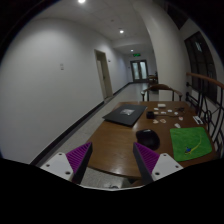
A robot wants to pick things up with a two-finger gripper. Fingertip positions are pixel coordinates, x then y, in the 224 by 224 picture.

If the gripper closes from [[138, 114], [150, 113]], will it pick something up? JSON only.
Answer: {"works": false, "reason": "misses"}

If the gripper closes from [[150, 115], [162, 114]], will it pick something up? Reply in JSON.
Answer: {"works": false, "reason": "finger_hits_object"}

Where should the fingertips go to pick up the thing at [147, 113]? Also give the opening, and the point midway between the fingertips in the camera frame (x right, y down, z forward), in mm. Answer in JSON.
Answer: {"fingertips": [[143, 116], [156, 115]], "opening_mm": 88, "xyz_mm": [247, 27, 539]}

